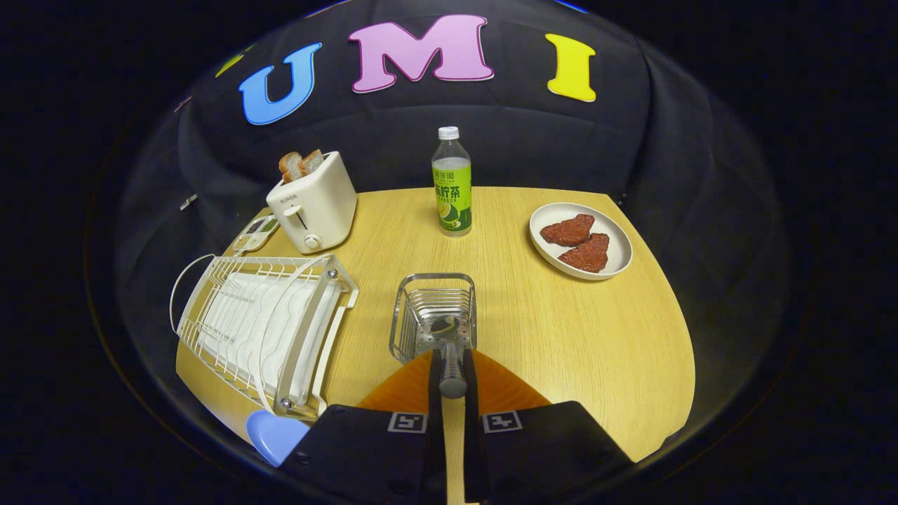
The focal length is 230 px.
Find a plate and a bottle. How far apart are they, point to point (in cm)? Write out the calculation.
Plate: at (553, 212), depth ≈ 42.1 cm
Bottle: at (450, 162), depth ≈ 30.7 cm
Gap across the image ≈ 20.9 cm
Depth gap = 42.1 - 30.7 = 11.4 cm
Total distance = √(gap across the image² + depth gap²) = √(20.9² + 11.4²) = 23.8 cm
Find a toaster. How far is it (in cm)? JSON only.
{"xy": [310, 202], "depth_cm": 31.9}
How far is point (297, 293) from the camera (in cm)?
31.9
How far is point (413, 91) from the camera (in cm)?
39.4
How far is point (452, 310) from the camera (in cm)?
26.9
